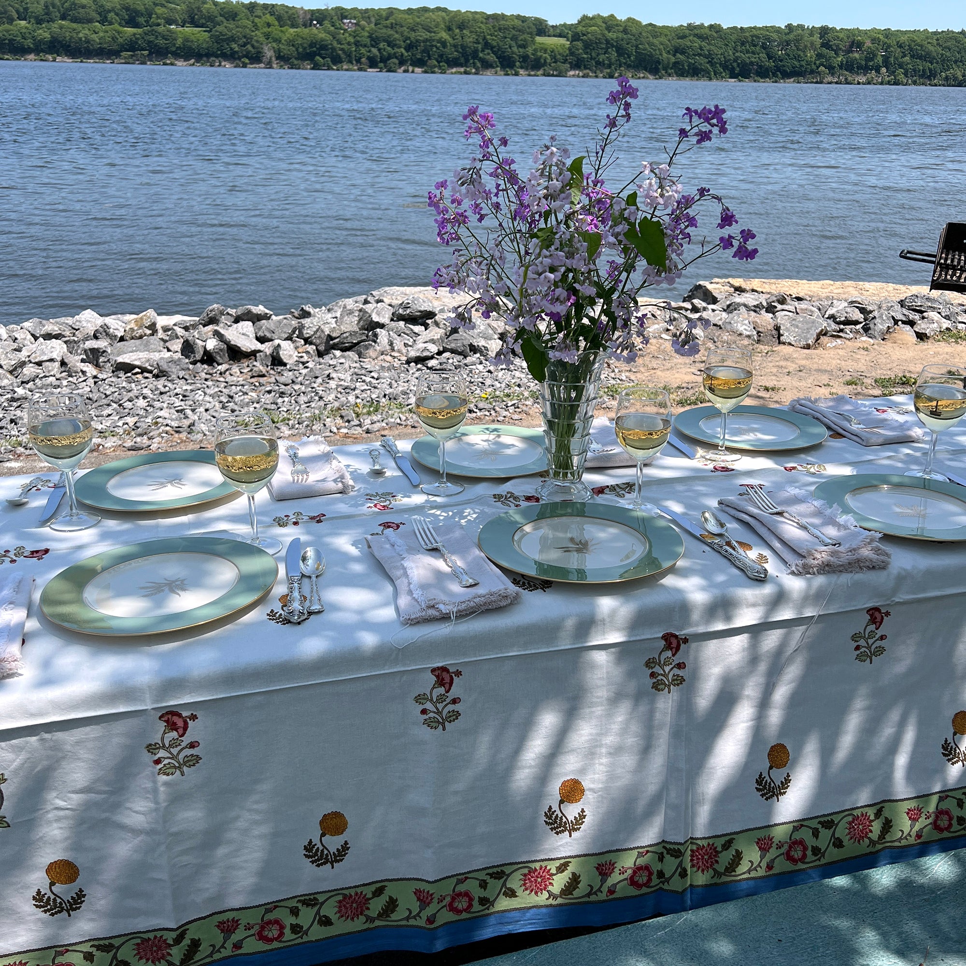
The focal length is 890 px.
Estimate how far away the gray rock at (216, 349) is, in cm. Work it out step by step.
Edge pixels: (208, 339), (228, 362)
True size across the line of sight ≈ 26.1 cm
Size in the image = √((228 − 208)² + (362 − 339)²) = 30 px
Distance from the camera = focal length × true size ÷ size in the image = 890 × 26.1 ÷ 30 = 774.3 cm
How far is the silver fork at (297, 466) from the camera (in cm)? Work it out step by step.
Edge pixels: (292, 445), (299, 483)
True size across the line of sight ≈ 9.7 cm
Size in the image = √((299 − 292)² + (483 − 445)²) = 39 px
Distance from the camera = focal length × true size ÷ size in the image = 890 × 9.7 ÷ 39 = 221.4 cm
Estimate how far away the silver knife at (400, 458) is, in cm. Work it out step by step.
Edge pixels: (383, 436), (419, 486)
True size across the line of sight ≈ 16.2 cm
Size in the image = √((419 − 383)² + (486 − 436)²) = 62 px
Distance from the camera = focal length × true size ÷ size in the image = 890 × 16.2 ÷ 62 = 232.5 cm
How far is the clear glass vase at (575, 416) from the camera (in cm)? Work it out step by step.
Edge pixels: (583, 352), (569, 500)
True size across the line of sight ≈ 34.7 cm
Size in the image = √((583 − 569)² + (500 − 352)²) = 149 px
Distance from the camera = focal length × true size ÷ size in the image = 890 × 34.7 ÷ 149 = 207.3 cm
